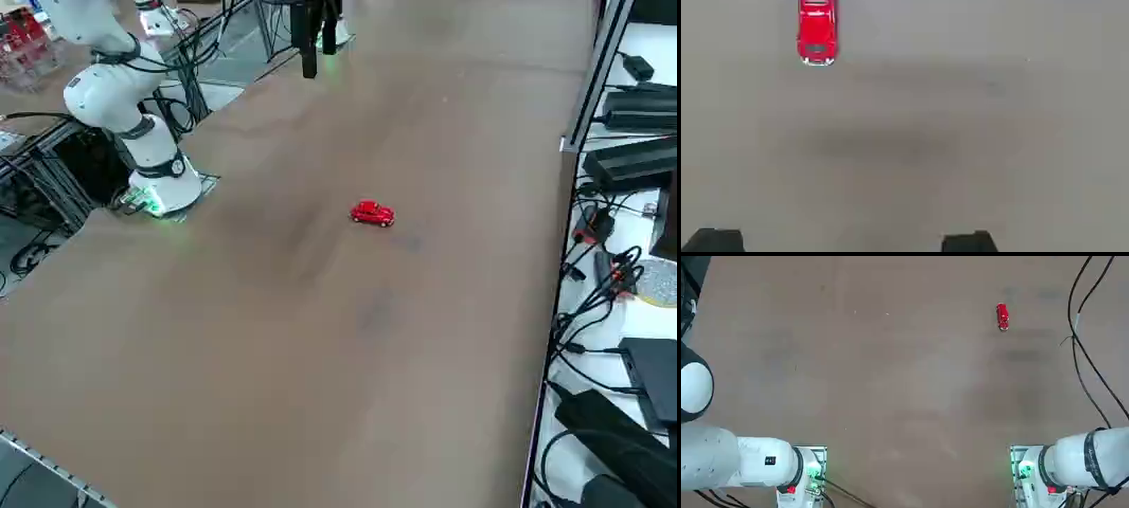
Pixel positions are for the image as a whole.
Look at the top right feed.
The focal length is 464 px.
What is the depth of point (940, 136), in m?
0.578
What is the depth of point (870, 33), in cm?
54.5
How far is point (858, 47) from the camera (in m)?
0.549
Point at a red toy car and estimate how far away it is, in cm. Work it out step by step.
Position in the image: (817, 13)
Opposite edges: (798, 14), (838, 14)
Size in pixels = 838 − 798 = 40 px
True size ≈ 4.4 cm
Depth = focal length × true size ÷ size in pixels = 464 × 4.4 ÷ 40 = 51.0 cm
